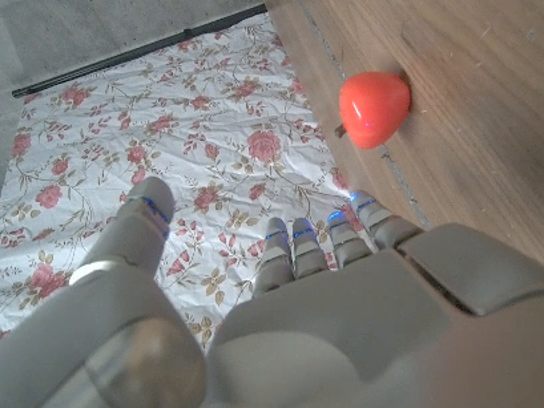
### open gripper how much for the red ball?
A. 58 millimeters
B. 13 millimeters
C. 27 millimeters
A

